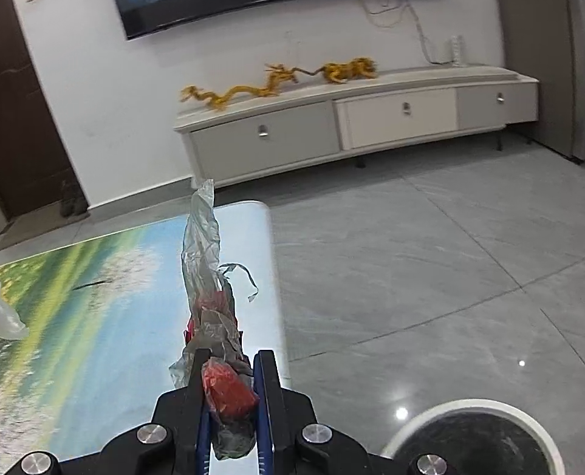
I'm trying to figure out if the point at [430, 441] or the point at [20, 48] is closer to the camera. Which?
The point at [430, 441].

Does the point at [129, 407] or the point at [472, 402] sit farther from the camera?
The point at [472, 402].

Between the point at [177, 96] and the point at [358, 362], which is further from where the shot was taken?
The point at [177, 96].

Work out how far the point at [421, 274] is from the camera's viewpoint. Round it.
Roughly 103 cm.

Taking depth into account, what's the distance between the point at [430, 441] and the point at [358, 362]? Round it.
Roughly 40 cm.

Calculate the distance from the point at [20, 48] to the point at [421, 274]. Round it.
Roughly 256 cm.

